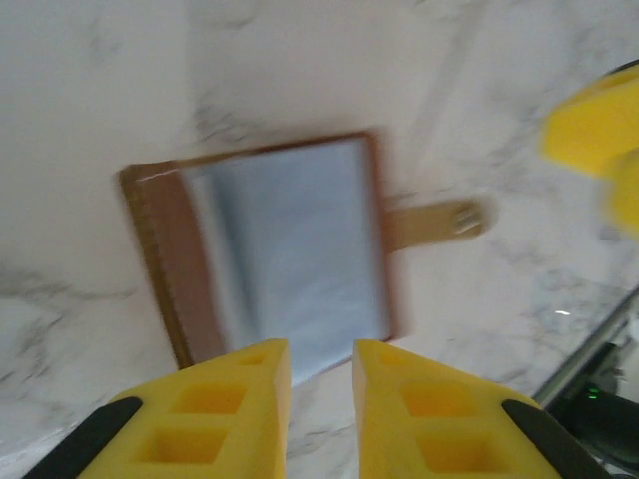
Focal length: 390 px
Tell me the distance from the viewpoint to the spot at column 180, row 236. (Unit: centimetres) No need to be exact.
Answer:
Estimated at 14 centimetres.
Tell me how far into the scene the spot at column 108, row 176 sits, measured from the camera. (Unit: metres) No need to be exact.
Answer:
Approximately 0.13 metres.
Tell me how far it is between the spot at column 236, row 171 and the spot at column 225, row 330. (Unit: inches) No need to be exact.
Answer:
I get 2 inches.
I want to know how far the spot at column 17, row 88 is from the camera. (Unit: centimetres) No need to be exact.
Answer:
Close to 11 centimetres.
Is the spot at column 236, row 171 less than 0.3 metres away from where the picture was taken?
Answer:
Yes
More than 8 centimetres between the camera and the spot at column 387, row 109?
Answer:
Yes
